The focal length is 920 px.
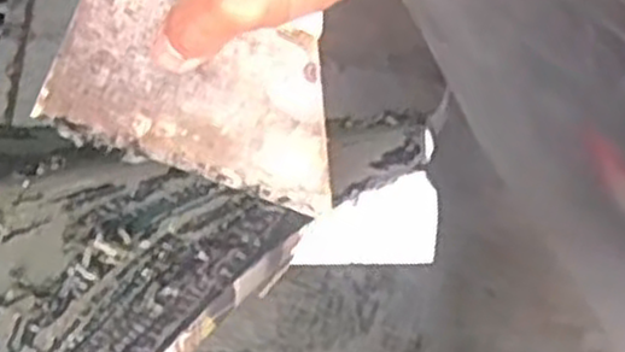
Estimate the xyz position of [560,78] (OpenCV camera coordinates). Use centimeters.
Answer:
(26.1, -10.4, 100.2)

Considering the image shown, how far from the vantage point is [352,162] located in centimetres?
41.9

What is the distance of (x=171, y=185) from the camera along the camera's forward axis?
405mm

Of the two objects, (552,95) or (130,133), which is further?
(552,95)

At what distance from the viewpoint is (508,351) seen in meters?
1.444

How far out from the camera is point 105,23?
1.261ft

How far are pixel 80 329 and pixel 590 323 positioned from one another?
3.911 feet

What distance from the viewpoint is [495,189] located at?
58.82 inches

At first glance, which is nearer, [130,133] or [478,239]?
[130,133]

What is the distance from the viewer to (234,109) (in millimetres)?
389

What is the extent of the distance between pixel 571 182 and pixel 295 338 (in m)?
0.516

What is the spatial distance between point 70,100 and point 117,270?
0.082 metres

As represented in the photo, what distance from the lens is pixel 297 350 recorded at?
1.404 metres

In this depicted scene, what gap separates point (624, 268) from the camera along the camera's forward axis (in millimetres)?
1129

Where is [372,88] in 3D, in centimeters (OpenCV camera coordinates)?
(11.0, -16.3, 172.1)

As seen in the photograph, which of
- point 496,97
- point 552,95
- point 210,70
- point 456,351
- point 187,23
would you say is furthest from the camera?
point 456,351

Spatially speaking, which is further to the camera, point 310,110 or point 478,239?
point 478,239

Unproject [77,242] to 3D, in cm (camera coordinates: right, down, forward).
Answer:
(-10.1, 2.9, 38.9)

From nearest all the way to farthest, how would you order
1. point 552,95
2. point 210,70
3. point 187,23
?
1. point 187,23
2. point 210,70
3. point 552,95

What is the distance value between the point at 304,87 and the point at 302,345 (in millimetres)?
1078

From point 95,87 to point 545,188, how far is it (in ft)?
2.735

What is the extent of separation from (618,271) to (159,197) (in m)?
0.862

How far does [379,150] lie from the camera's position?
1.384 ft
